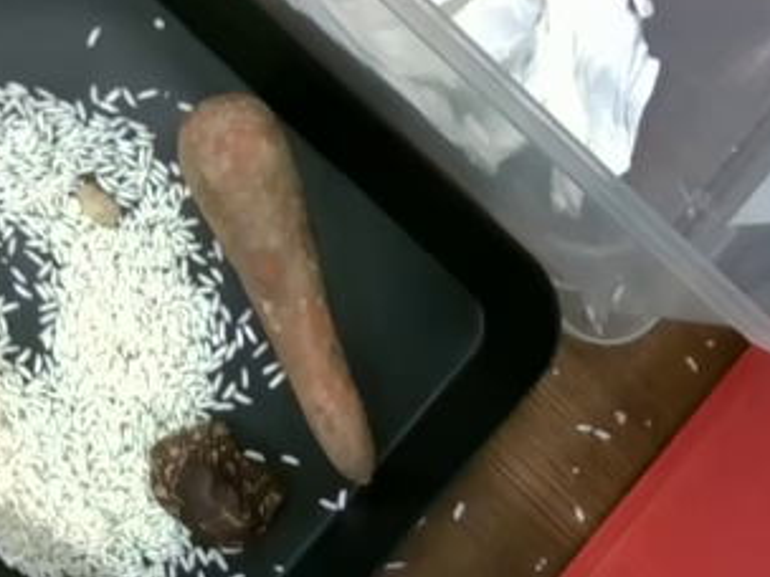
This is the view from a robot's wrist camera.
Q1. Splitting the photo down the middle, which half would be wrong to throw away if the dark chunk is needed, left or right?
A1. left

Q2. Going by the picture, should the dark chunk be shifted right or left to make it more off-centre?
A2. left

